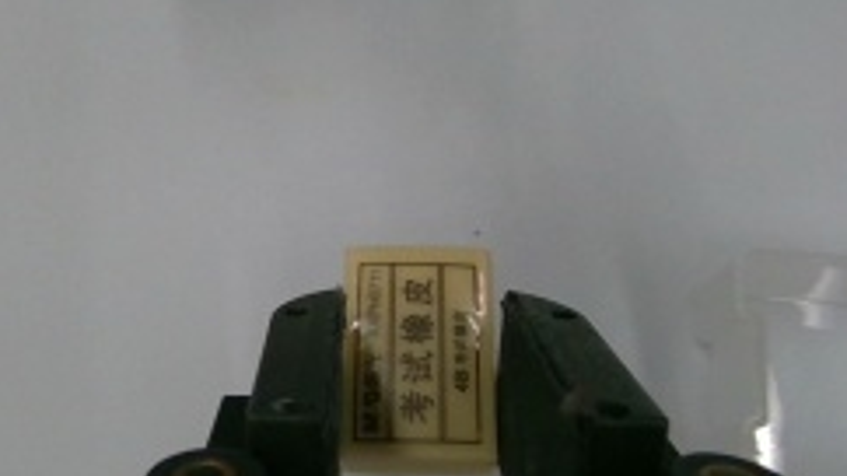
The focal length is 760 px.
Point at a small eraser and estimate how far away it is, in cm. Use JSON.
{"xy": [421, 337], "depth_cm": 9.6}
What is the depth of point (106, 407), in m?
0.147
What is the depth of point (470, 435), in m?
0.091
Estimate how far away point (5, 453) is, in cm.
14.5
